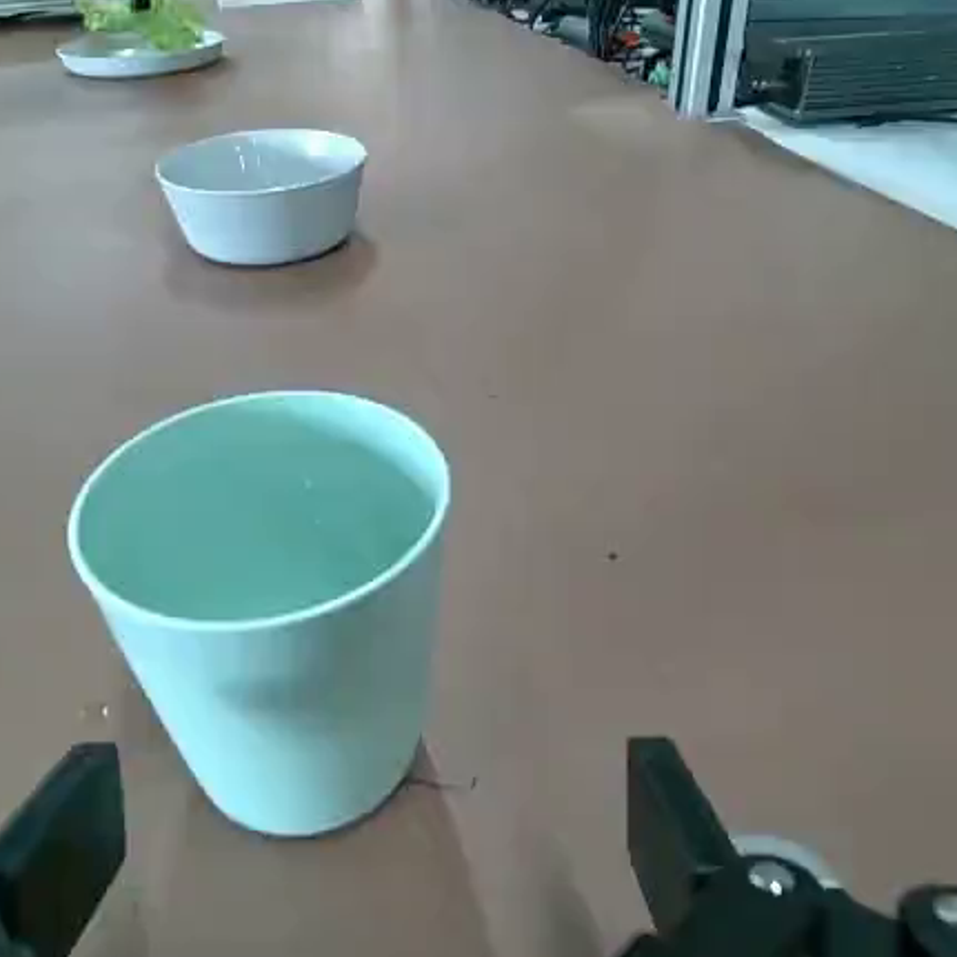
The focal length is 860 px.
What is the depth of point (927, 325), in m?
0.398
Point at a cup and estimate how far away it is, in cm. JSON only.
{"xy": [256, 540], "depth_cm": 22.3}
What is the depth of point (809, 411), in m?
0.341
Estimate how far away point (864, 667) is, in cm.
23.5
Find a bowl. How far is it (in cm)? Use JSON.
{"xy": [265, 196], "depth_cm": 44.0}
